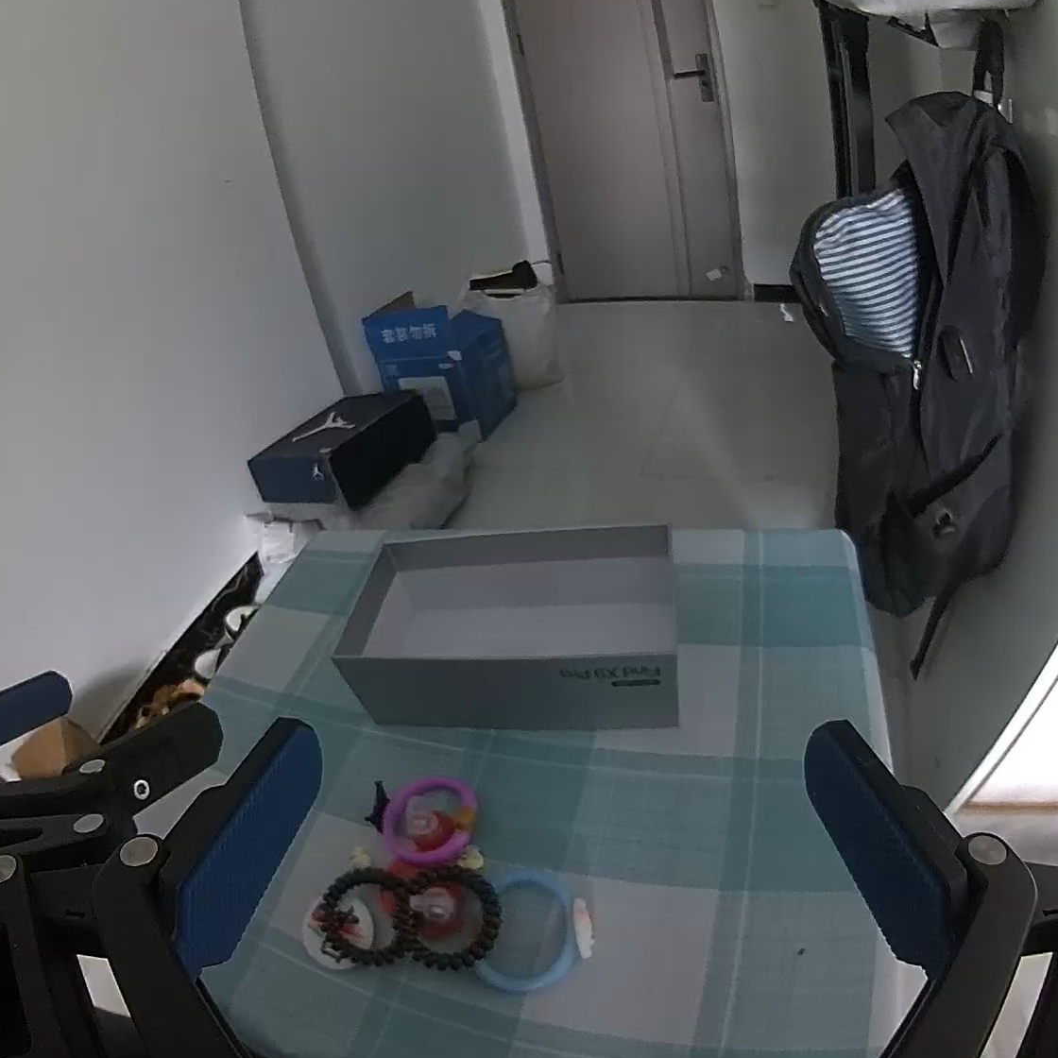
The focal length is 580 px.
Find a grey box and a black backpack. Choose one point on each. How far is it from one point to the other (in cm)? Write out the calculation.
Grey box: pixel (538, 630), depth: about 36.4 cm
Black backpack: pixel (916, 280), depth: about 37.5 cm
Gap across the image: about 40.7 cm
Depth gap = 37.5 - 36.4 = 1.1 cm
Straight-line distance = sqrt(gap across the image^2 + depth gap^2) = sqrt(40.7^2 + 1.1^2) = 40.7 cm
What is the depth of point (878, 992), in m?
0.167
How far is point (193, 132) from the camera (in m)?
0.763
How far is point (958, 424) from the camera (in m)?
0.383
